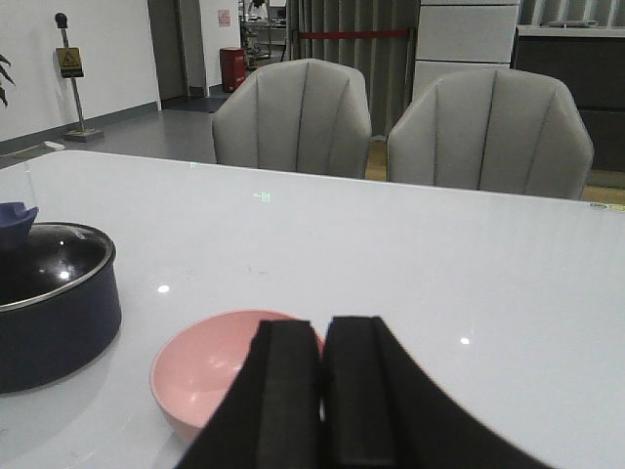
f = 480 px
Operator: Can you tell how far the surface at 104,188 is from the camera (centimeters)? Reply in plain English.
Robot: From where the picture was taken, the surface at 104,188 is about 90 cm away.
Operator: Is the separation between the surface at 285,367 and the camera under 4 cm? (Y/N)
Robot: N
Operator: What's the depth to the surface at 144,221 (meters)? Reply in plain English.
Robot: Seen from the camera, the surface at 144,221 lies at a depth of 0.76 m.
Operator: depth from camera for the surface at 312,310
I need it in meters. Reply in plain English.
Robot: Looking through the camera, the surface at 312,310 is about 0.53 m away.
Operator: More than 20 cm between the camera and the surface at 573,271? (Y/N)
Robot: Y
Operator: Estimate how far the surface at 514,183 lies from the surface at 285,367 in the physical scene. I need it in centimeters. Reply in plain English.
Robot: Going straight from the surface at 285,367 to the surface at 514,183 covers 126 cm.
